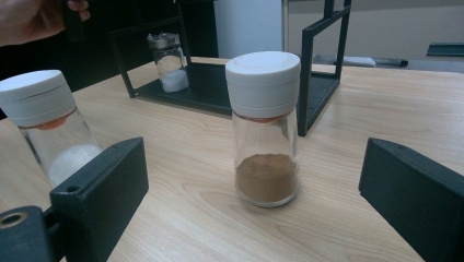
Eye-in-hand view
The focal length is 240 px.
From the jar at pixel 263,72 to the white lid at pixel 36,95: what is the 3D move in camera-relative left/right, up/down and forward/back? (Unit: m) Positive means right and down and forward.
-0.195, 0.011, 0.035
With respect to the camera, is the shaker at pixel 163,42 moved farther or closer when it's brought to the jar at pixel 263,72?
closer
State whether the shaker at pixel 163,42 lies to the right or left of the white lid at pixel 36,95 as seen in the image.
right
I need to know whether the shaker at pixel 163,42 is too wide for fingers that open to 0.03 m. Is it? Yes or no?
yes
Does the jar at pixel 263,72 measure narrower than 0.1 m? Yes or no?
yes
